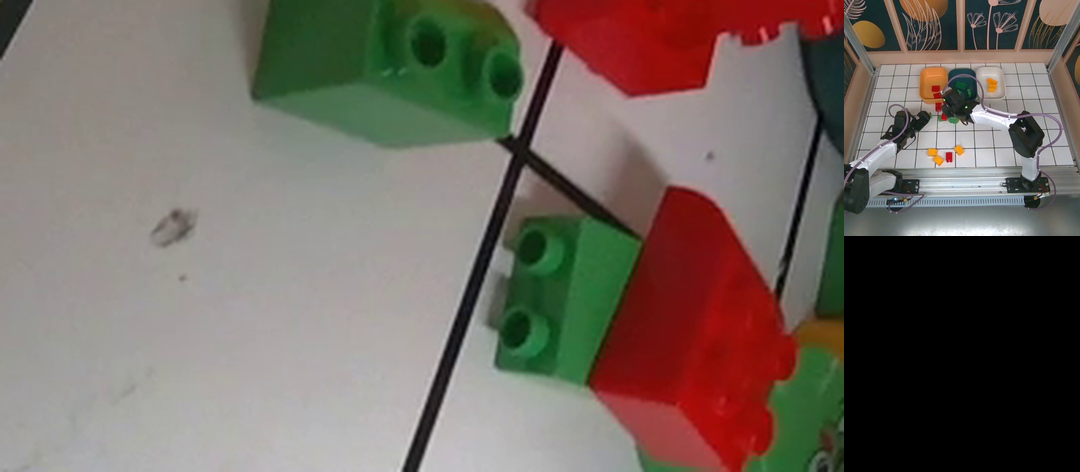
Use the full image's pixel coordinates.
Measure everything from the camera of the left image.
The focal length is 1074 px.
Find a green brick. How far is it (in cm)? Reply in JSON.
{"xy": [388, 42], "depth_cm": 15.5}
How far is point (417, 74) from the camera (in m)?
0.15
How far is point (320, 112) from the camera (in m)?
0.17
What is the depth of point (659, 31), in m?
0.21
